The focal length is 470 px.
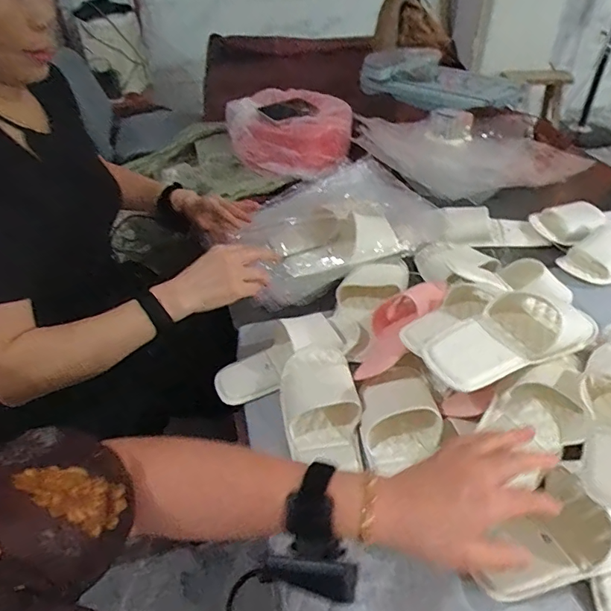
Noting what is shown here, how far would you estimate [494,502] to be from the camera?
1.145 ft

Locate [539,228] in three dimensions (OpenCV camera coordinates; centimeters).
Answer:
(46.1, -15.2, 92.6)

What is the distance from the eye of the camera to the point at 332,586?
354mm

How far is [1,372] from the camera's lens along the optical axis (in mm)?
573

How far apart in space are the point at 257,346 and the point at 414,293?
0.26m

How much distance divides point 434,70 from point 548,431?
4.608 feet

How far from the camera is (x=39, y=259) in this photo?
3.376 ft

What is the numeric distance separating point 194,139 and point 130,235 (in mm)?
443

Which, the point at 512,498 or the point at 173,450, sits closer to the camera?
the point at 512,498

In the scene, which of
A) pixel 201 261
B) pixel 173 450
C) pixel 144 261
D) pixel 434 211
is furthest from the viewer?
pixel 144 261

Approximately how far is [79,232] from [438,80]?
1230 mm

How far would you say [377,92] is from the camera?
62.23 inches

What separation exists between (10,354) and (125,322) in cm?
13.3

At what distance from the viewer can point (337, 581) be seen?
35.4 cm

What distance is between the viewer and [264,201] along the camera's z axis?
3.541 feet

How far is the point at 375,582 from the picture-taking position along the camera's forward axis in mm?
474

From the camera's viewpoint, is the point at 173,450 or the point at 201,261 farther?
the point at 201,261

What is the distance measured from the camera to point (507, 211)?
3.530ft

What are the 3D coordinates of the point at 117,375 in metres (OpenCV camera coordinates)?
(-0.318, 0.118, 0.793)

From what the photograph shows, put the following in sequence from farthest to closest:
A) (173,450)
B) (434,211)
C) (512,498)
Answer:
(434,211) > (173,450) > (512,498)

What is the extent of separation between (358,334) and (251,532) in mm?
380

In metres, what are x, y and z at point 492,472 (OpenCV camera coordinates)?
(0.146, 0.130, 0.365)

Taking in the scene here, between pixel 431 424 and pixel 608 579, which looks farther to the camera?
pixel 431 424
